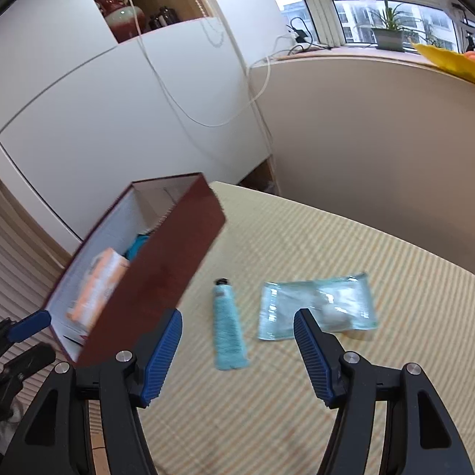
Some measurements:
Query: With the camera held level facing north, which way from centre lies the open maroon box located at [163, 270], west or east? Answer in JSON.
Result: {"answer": "west"}
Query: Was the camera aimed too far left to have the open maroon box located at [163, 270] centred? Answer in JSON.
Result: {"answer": "no"}
